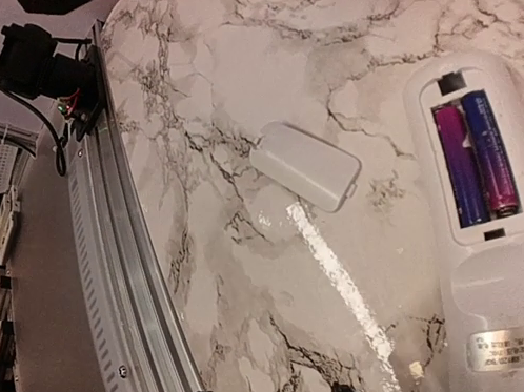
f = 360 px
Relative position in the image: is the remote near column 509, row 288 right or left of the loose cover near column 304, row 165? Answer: right
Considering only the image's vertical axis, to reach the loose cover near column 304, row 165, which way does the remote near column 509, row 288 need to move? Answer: up
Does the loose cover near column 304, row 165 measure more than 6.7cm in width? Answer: No
